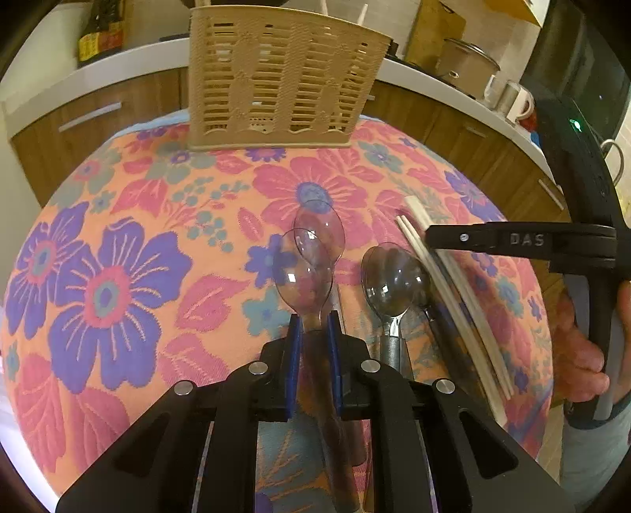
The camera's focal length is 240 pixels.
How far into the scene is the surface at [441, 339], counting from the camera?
Estimated at 144 mm.
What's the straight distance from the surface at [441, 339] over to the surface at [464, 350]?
Straight line: 25 mm.
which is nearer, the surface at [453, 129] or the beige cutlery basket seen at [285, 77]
Closer: the beige cutlery basket seen at [285, 77]
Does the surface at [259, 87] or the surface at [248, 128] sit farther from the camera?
Looks like the surface at [248, 128].
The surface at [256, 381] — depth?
The camera is 70 mm from the surface at [256, 381].
